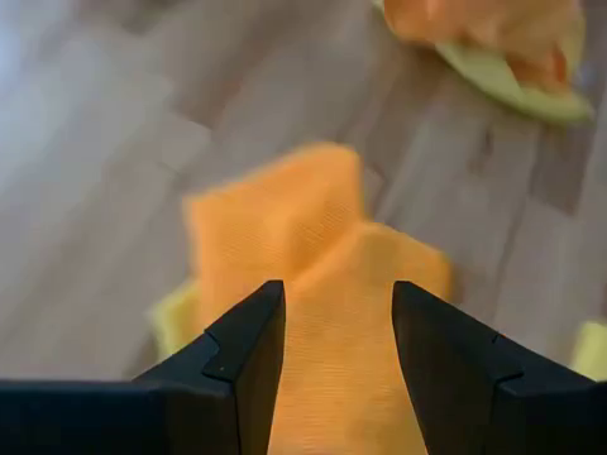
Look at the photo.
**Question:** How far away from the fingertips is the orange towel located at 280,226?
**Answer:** 10 cm

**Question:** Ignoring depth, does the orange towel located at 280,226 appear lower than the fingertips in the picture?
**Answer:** no

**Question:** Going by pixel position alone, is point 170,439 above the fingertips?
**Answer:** no

